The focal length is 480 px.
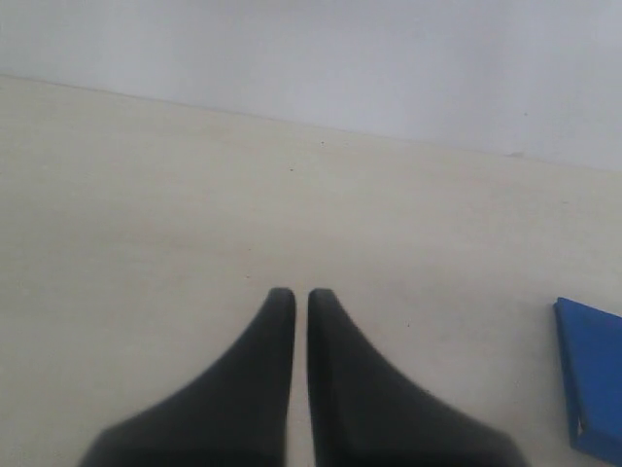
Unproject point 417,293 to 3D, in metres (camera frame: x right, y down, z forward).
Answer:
(0.091, 0.068, 0.401)

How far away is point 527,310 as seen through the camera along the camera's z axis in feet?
1.332

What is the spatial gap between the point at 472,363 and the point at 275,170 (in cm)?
28.8

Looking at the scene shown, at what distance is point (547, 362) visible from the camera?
0.361 m

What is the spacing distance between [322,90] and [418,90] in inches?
4.94

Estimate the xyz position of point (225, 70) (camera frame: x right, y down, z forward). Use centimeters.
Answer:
(-10.7, -18.1, 61.6)

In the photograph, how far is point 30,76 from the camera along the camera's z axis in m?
0.625

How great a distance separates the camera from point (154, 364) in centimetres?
30.3

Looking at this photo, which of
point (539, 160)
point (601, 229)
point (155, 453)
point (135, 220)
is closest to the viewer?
point (155, 453)

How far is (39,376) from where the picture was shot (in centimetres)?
28.4

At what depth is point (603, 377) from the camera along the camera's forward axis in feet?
1.105

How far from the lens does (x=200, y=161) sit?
0.522 metres

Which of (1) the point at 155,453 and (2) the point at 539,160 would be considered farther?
(2) the point at 539,160

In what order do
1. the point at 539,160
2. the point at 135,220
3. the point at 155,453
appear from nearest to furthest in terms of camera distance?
1. the point at 155,453
2. the point at 135,220
3. the point at 539,160

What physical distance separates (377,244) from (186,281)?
18.0cm

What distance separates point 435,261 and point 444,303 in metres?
0.055

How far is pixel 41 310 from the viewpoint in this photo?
32.3 centimetres

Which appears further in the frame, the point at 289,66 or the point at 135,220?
the point at 289,66

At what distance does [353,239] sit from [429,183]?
0.167m

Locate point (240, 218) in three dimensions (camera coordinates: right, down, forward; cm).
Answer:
(-6.4, 0.6, 44.8)

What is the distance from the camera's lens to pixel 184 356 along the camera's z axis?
12.25 inches

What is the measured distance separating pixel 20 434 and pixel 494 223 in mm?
450
